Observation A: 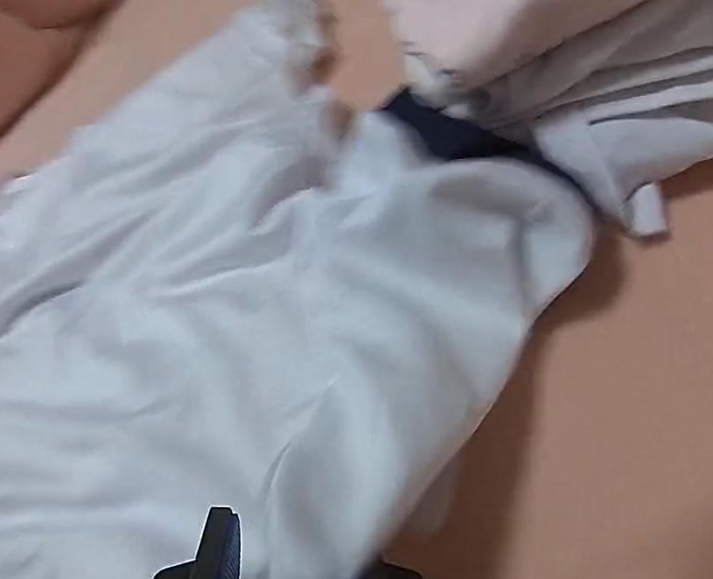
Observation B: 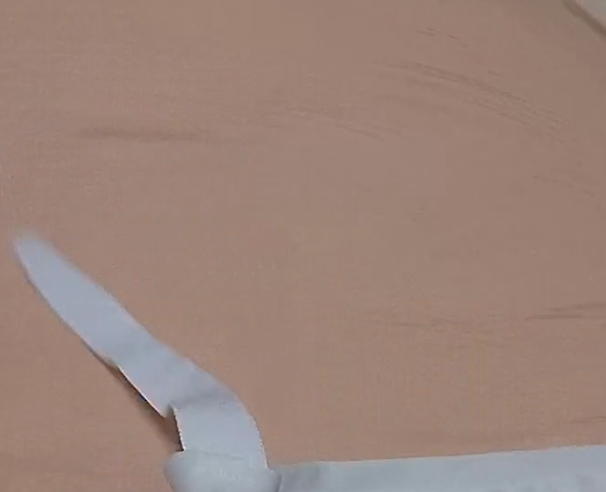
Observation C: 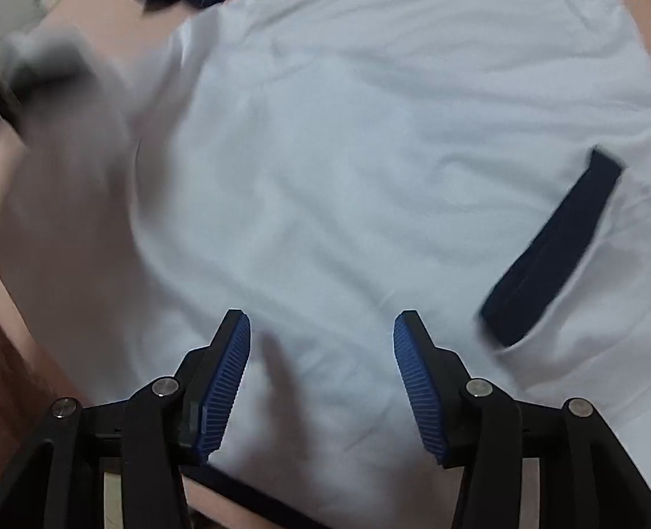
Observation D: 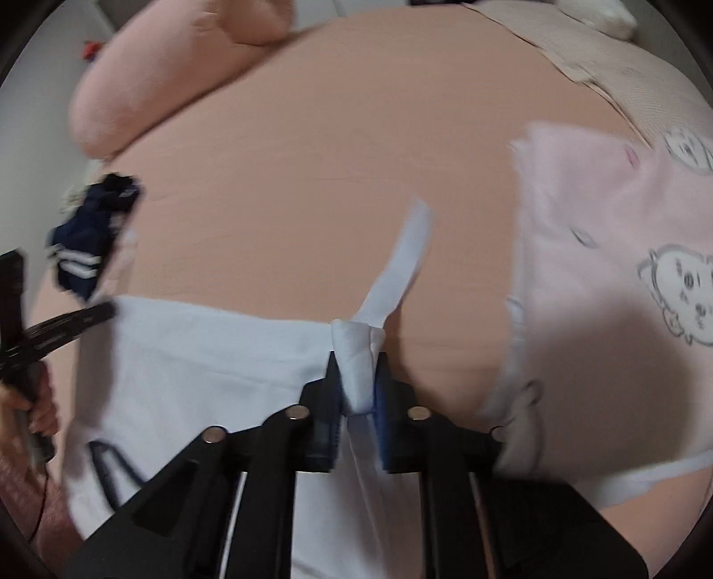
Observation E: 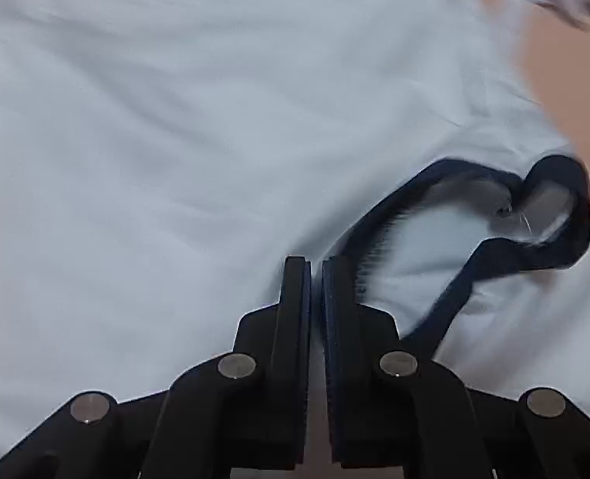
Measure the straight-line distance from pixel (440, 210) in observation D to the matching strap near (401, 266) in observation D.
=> 4.5 cm
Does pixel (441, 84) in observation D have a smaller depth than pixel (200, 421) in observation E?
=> no
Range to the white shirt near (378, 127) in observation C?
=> 18.9 cm
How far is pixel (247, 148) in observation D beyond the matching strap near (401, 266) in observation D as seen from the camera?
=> 10.5 cm
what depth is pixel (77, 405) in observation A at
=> 19.2 cm
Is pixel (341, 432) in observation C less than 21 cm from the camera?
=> yes
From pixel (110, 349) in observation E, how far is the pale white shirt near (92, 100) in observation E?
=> 7.7 cm
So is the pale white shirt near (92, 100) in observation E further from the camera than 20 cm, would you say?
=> no
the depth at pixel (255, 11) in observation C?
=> 26.8 cm
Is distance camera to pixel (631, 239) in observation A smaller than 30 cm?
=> yes
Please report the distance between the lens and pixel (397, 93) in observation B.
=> 32.8 cm
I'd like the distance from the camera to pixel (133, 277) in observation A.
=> 22.4 cm
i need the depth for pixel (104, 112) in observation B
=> 24.9 cm
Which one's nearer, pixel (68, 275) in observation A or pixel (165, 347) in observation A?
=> pixel (165, 347) in observation A
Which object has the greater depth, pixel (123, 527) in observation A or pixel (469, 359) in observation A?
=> pixel (123, 527) in observation A
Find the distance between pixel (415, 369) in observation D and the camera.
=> 12.2 cm
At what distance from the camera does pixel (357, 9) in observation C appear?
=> 24.0 cm
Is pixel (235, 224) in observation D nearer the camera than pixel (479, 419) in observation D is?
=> no
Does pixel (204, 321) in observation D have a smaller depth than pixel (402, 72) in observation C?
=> yes
